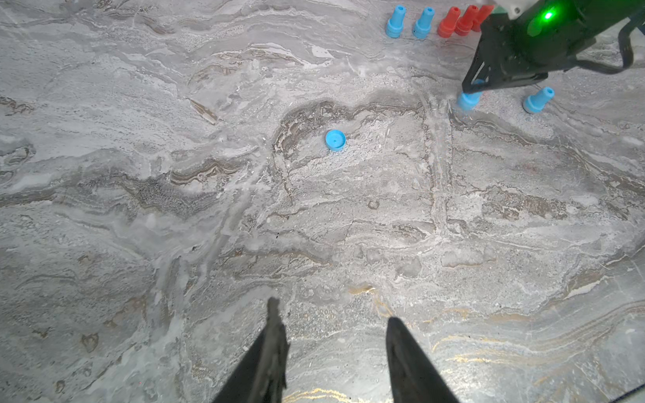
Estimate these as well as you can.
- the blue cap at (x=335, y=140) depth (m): 0.336
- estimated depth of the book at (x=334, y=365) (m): not in view
